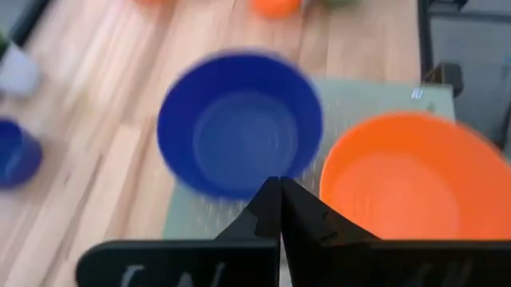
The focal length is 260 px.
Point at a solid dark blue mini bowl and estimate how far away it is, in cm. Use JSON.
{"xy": [240, 120], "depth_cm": 22.9}
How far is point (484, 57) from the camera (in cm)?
65.7
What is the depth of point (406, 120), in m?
0.176
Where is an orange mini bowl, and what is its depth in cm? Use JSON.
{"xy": [416, 175], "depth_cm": 19.6}
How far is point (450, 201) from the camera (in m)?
0.186
